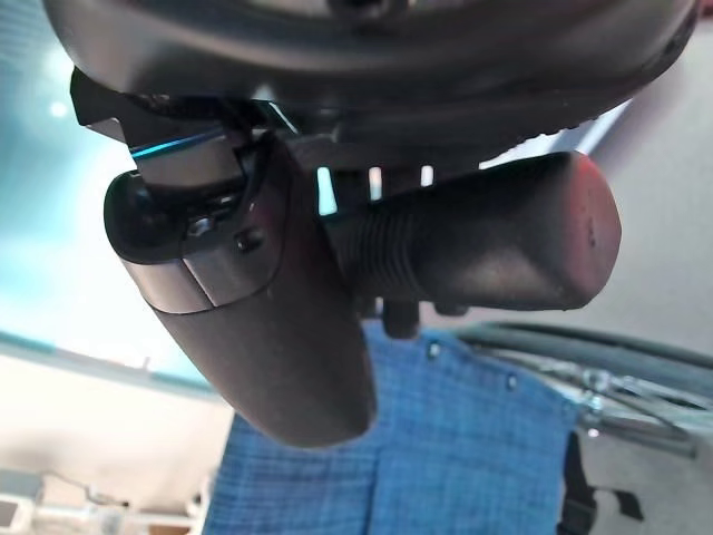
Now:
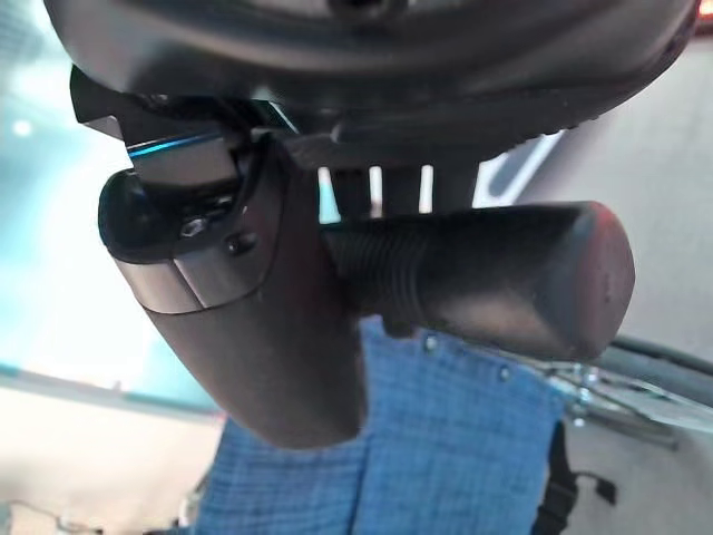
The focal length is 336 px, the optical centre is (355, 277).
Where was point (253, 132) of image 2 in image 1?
on the gripper
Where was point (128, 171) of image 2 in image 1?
on the gripper
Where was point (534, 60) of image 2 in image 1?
on the gripper
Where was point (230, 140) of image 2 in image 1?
on the gripper
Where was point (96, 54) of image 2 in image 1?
on the gripper
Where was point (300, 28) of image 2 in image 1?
on the gripper
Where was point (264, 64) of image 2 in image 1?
on the gripper
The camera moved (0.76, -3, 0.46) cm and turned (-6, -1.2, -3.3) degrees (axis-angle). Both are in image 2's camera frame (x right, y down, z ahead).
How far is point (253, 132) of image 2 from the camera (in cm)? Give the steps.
Match in image 1: it moves with the camera, so can't triangulate
Estimated depth: about 5.8 cm
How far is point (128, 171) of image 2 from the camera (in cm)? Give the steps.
Match in image 1: it moves with the camera, so can't triangulate
Estimated depth: about 6.3 cm
